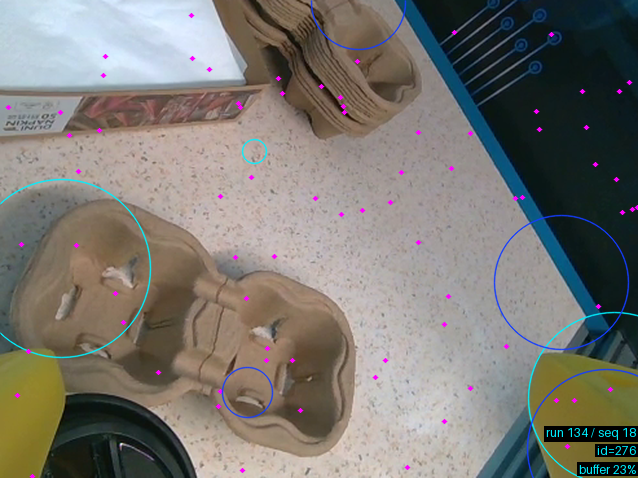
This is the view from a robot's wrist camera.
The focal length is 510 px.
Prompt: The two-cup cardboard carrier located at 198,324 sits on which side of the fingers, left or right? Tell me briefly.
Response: The two-cup cardboard carrier located at 198,324? left.

